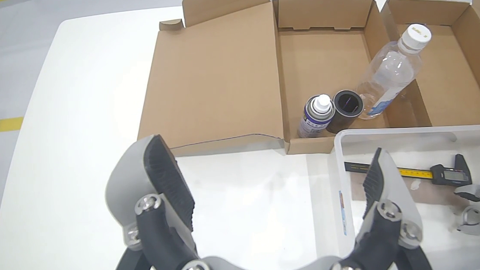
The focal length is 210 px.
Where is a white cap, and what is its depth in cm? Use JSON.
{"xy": [415, 37], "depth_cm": 23.5}
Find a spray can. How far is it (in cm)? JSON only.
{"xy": [320, 107], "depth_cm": 29.0}
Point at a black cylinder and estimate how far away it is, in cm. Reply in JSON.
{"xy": [348, 104], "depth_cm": 34.4}
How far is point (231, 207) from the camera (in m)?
0.342
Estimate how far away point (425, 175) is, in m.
0.352
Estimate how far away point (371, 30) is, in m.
0.441
